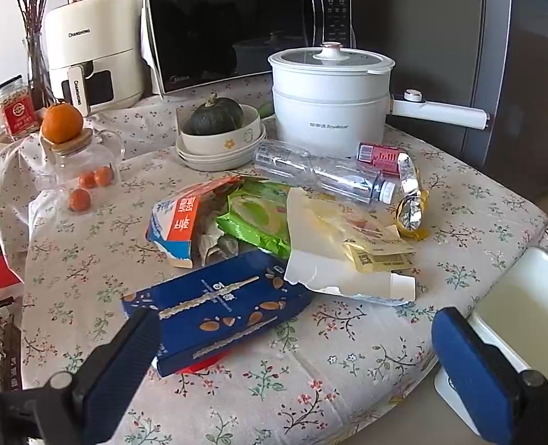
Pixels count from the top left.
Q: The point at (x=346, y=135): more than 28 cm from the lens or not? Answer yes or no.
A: Yes
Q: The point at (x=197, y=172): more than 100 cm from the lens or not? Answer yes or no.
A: No
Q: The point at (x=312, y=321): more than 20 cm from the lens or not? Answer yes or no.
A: Yes
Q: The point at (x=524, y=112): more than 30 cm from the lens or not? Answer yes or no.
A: Yes
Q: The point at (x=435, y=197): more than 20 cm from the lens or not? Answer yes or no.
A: Yes
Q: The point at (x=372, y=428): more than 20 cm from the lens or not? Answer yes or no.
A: Yes
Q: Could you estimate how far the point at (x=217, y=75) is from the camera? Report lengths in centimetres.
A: Approximately 63.6 cm
